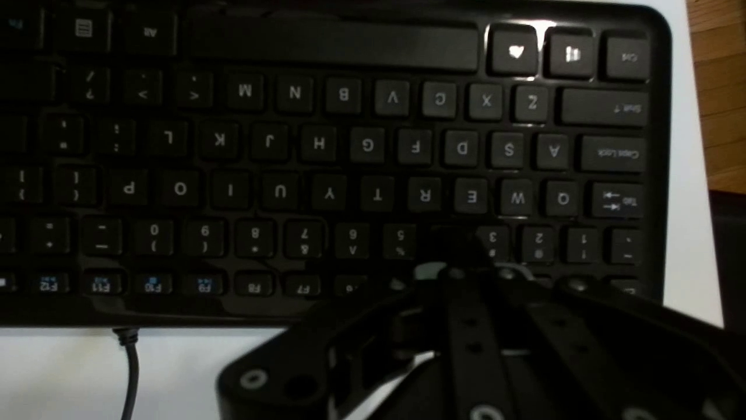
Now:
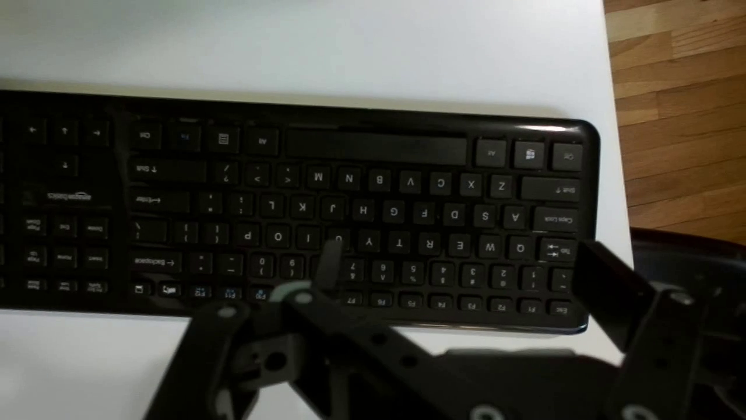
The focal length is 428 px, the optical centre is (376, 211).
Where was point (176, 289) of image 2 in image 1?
[7, 281]
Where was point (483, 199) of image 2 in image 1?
[505, 124]
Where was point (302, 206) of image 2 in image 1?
[219, 139]
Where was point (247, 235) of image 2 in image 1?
[128, 188]
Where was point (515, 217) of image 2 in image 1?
[554, 151]
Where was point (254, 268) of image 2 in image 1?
[141, 241]
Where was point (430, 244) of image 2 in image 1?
[426, 195]
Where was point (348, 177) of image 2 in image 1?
[294, 91]
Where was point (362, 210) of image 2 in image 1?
[318, 143]
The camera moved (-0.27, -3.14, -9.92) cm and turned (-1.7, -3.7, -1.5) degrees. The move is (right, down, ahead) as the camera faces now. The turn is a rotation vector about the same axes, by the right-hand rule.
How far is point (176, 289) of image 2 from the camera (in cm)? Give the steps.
Match in image 1: (7, 281)
Lens distortion: small
Without the rotation = (7, 281) rotated by (1.7, 3.7, 1.5) degrees = (53, 256)
Shift in x = 53 - 176 = -123 px
Pixels from centre = 53 - 376 = -323 px
Depth = (focal length * move right - pixels from centre * move ahead) / shift = (428 * (-0.27) - (-323) * (-9.92)) / (-123) = (-115.56 - 3204.16) / (-123) = -3319.72 / (-123) = 27.0 cm
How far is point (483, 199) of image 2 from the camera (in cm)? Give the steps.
Match in image 1: (505, 124)
Lens distortion: small
Without the rotation = (505, 124) rotated by (1.7, 3.7, 1.5) degrees = (539, 112)
Shift in y = 112 - 199 = -87 px
Pixels from centre = 112 - 211 = -99 px
Depth = (focal length * move down - pixels from centre * move ahead) / shift = (428 * (-3.14) - (-99) * (-9.92)) / (-87) = (-1343.92 - 982.08) / (-87) = -2326 / (-87) = 26.7 cm
